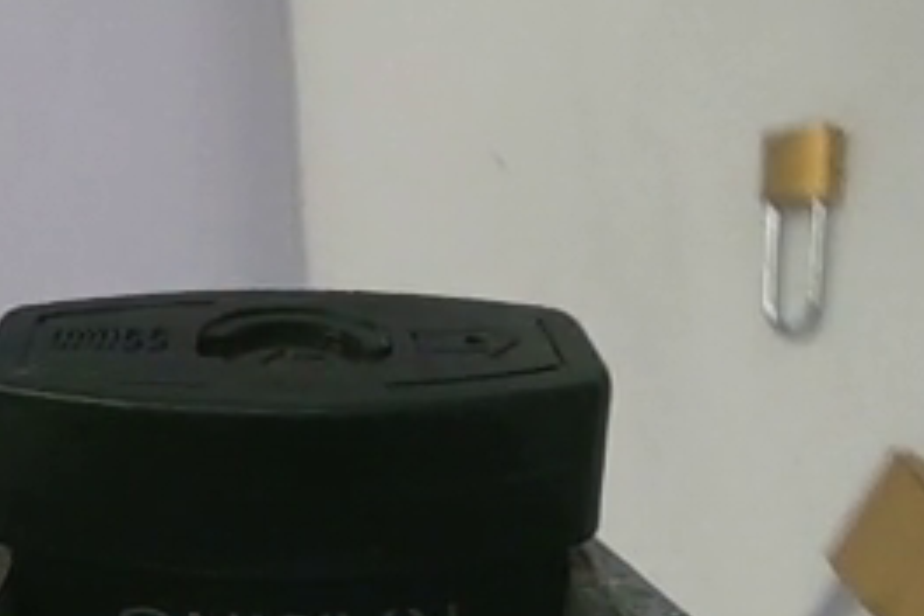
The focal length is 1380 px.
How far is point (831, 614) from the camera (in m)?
0.46
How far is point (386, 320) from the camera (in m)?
0.13
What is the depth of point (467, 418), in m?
0.12
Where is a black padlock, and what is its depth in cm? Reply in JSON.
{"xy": [292, 519], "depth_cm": 12.0}
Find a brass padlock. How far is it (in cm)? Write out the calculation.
Position in the image: (806, 159)
Endpoints: (803, 127), (803, 334)
Size in pixels = 334 - 127 = 207 px
Physical size ≈ 7.2 cm
Depth = focal length × physical size / size in pixels = 1380 × 7.2 / 207 = 48.0 cm
